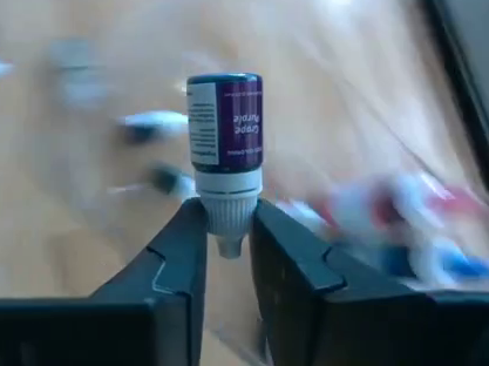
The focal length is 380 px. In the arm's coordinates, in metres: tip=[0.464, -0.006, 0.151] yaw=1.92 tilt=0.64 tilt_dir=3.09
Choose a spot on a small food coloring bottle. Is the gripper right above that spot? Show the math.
Small food coloring bottle: pixel (225, 122)
Where the gripper would land: (149, 233)
Error right in the picture ≈ -0.011 m (measured in the arm's xy plane; from this camera angle, the point appears right of the landing spot)
Error up in the picture ≈ 0.022 m
Picture right, in the arm's axes = (cos(yaw), sin(yaw)) = (cos(1.92), sin(1.92)) = (-0.342, 0.940)
Picture up, in the arm's axes = (-sin(yaw), cos(yaw)) = (-0.940, -0.342)
Move = error right × picture right + error up × picture up = -0.011 × (-0.342, 0.940) + 0.022 × (-0.940, -0.342) = (-0.017, -0.018) m
New position = tip + move = (0.464, -0.006) + (-0.017, -0.018) = (0.447, -0.024) m
Distance to move = √((-0.017)² + (-0.018)²) = 0.025 m
Lined up (within 0.02 m)? 0.025 ≥ 0.02, so no
